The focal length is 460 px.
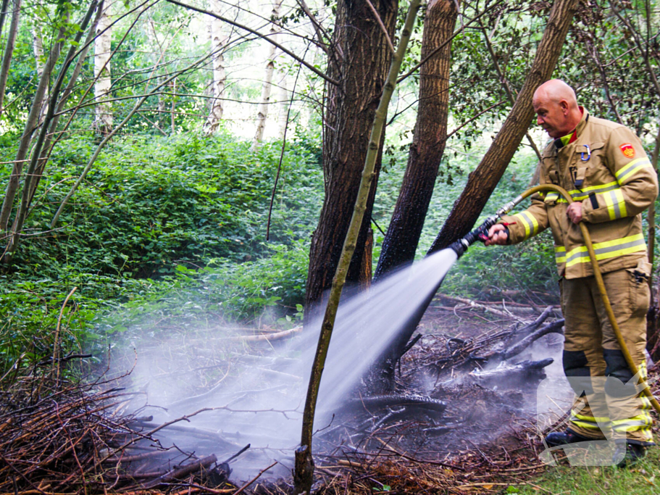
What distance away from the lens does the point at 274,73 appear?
1698 cm

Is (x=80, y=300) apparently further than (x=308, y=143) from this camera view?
No

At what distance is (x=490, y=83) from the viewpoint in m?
5.33

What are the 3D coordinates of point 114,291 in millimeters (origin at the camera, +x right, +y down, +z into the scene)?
(-2444, 500, 5178)

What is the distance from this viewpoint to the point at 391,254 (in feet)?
11.8

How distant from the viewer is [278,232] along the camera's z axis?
7.55 metres

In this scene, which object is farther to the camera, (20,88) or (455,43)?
(20,88)

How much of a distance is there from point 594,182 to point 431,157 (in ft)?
3.91

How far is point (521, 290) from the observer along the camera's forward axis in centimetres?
626

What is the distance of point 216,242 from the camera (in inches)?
269

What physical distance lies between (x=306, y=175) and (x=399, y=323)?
6.42 metres

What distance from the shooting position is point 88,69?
35.3 feet

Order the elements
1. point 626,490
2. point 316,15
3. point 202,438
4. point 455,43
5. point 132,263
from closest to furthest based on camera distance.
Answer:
1. point 626,490
2. point 202,438
3. point 316,15
4. point 455,43
5. point 132,263

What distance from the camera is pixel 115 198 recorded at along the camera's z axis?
6.83 metres

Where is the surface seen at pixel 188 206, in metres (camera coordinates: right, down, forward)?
(-2.31, -0.66, 7.48)

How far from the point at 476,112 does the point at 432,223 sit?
4.11m

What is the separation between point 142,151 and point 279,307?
18.7 feet

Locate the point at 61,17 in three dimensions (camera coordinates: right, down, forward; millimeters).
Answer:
(-2079, -1782, 3549)

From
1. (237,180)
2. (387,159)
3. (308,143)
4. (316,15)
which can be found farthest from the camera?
(387,159)

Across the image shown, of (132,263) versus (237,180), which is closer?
(132,263)

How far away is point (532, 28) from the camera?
5.58 metres

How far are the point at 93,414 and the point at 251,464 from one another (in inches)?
34.9

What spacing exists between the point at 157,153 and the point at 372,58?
281 inches
